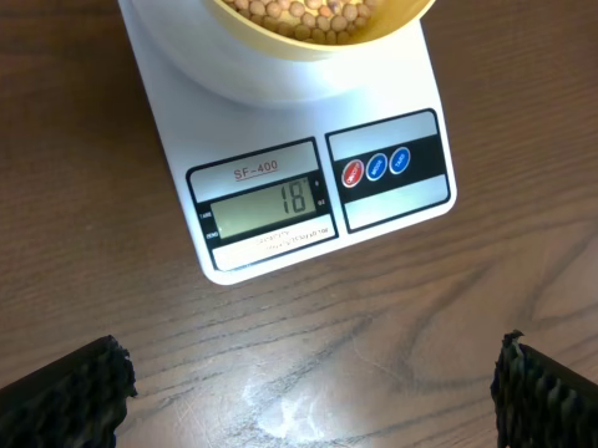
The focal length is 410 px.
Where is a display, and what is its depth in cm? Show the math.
Pixel: (280, 203)
Edges: (215, 221), (311, 194)
Size in the image = sqrt((311 - 215)^2 + (221 - 194)^2) = 100 px
Actual size: about 5.1 cm
Depth = focal length * actual size / size in the image = 410 * 5.1 / 100 = 20.9 cm
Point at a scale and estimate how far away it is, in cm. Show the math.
Pixel: (305, 142)
Edges: (164, 145), (430, 63)
Size in the image = sqrt((430 - 164)^2 + (145 - 63)^2) = 278 px
Actual size: about 15.0 cm
Depth = focal length * actual size / size in the image = 410 * 15.0 / 278 = 22.1 cm
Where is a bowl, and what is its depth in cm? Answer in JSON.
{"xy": [278, 44], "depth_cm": 14.8}
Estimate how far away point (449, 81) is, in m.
0.26
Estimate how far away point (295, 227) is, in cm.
21.3
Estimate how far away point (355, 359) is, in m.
0.24
